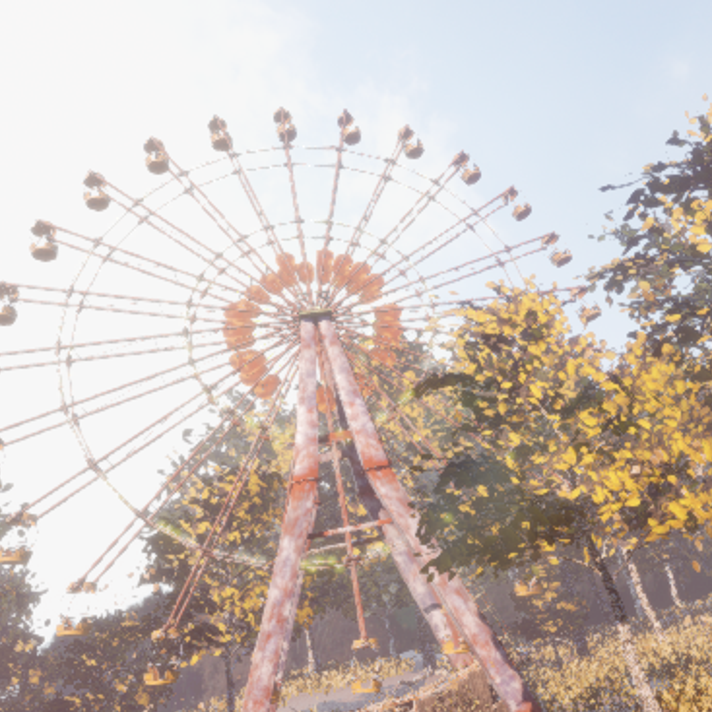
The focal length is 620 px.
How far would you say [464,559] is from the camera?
26.1m

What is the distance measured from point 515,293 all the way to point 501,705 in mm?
22476

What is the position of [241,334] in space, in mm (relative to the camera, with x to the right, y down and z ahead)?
(-7588, -1592, 44167)

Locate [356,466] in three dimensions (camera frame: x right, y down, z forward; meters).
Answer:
(0.31, 7.52, 43.50)

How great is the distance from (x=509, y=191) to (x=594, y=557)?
34175 millimetres

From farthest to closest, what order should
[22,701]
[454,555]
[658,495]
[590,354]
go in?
[22,701]
[590,354]
[658,495]
[454,555]

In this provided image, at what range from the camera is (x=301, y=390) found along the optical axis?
40.4 metres

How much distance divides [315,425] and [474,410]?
44.7 feet

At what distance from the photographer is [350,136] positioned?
2124 inches

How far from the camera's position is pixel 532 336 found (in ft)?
89.2

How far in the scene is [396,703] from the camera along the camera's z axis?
3372cm

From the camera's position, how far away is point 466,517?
25.6 metres

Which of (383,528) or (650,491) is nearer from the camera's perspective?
(650,491)

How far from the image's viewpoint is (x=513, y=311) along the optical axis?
26.6m

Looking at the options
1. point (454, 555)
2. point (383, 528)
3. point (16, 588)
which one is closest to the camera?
point (454, 555)

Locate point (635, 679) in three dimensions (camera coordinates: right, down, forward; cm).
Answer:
(1123, 1284, 2424)

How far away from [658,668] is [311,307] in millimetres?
34996

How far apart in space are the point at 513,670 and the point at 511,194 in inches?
1463

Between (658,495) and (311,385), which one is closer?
(658,495)

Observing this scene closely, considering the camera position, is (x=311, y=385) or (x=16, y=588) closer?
(x=311, y=385)

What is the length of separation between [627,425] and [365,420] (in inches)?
742

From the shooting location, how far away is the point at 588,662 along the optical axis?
5454 cm

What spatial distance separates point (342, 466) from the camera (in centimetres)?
7818
